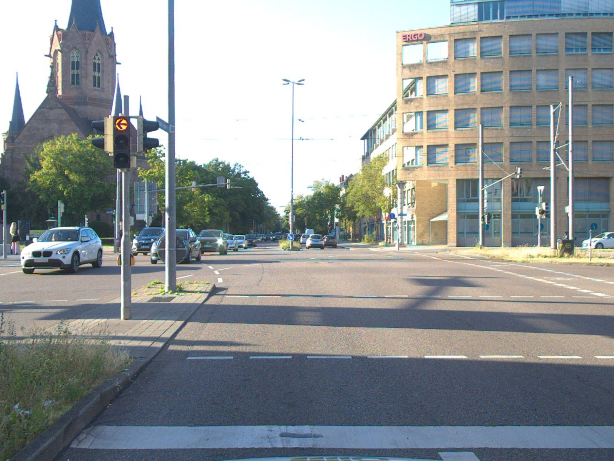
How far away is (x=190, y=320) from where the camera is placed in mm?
10112

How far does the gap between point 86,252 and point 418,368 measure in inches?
720

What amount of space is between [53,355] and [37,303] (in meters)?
7.85

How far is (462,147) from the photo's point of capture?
65.2 m

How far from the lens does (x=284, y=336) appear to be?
867 cm

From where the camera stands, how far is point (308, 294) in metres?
14.0

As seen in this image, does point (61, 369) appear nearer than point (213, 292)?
Yes

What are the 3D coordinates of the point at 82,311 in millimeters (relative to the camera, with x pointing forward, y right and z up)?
(11525, -4171, -1439)

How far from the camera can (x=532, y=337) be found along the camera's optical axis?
8.67m

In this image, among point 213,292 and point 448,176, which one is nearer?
point 213,292

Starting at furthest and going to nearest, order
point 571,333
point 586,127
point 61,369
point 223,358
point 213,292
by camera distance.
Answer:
point 586,127
point 213,292
point 571,333
point 223,358
point 61,369

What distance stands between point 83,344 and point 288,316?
451 centimetres

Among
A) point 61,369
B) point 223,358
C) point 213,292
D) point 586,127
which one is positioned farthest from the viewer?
point 586,127

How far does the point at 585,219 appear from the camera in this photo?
64.0 metres

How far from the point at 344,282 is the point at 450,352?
9127 mm

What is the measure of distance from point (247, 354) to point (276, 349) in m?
0.45

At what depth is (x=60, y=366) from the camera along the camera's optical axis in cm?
558

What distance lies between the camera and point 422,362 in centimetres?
712

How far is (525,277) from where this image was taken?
18278mm

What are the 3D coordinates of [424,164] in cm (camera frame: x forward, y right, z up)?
(6626, 1258, 671)

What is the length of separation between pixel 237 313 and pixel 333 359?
411 cm

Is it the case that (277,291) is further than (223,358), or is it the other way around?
(277,291)

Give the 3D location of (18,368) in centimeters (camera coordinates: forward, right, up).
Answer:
(538, -250, -114)
